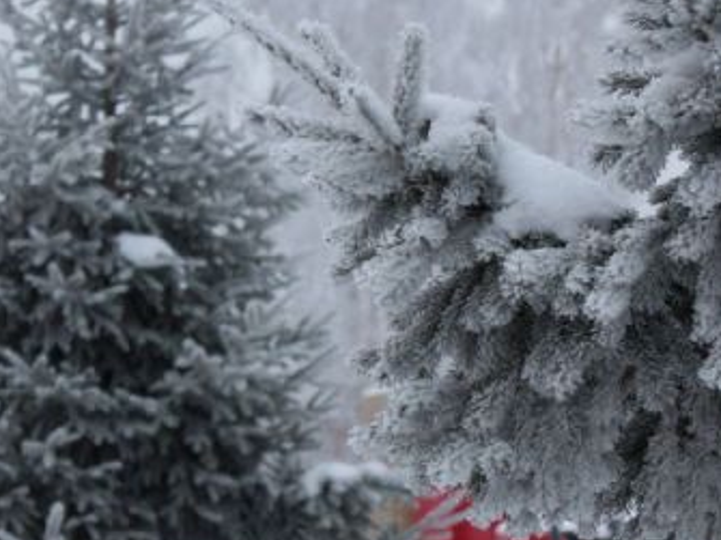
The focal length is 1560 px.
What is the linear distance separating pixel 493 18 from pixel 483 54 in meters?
0.83

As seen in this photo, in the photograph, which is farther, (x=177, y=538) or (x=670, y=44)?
(x=177, y=538)

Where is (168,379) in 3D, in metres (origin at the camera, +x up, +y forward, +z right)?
(-0.43, 6.17, -0.75)

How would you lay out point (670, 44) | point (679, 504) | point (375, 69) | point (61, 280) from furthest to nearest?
point (375, 69), point (61, 280), point (679, 504), point (670, 44)

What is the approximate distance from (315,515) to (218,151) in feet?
5.36

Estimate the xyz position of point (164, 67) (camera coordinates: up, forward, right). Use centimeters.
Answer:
(88, 682, -85)

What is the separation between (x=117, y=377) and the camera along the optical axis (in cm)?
644

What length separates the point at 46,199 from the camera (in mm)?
6349

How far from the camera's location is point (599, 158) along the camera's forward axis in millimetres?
2239

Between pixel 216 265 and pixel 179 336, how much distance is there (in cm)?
37

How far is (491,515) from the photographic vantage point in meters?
2.27

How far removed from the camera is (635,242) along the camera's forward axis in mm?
2007

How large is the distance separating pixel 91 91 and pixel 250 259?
0.99 meters

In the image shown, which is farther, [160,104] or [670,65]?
[160,104]

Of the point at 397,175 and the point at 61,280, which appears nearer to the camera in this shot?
the point at 397,175

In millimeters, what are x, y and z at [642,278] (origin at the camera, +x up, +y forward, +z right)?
(-11, 2065, 376)

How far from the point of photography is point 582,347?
2.06 meters

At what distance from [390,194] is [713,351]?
18.3 inches

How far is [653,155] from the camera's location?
6.38 feet

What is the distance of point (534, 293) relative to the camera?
2.01 m

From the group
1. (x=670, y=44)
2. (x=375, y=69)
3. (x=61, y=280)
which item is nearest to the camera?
(x=670, y=44)

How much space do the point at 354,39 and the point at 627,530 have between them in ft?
89.1

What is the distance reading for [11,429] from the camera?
600 centimetres
